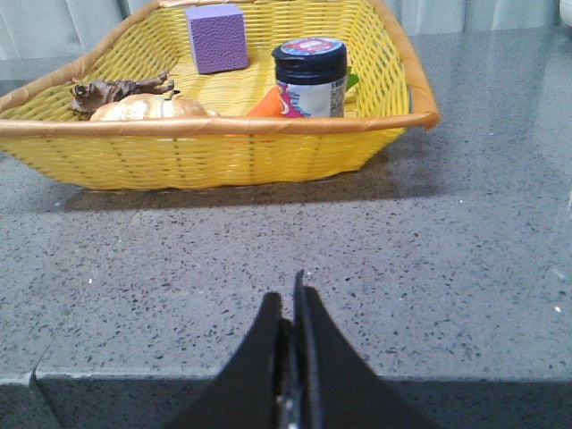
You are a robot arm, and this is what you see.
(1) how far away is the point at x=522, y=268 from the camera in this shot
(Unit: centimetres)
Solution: 22.4 centimetres
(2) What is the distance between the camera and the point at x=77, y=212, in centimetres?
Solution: 29.9 centimetres
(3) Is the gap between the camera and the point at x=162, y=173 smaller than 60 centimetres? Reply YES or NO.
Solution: YES
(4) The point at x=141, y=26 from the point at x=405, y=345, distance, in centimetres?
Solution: 47.8 centimetres
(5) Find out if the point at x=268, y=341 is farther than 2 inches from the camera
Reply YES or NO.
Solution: YES
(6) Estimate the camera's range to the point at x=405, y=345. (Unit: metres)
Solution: 0.189 metres
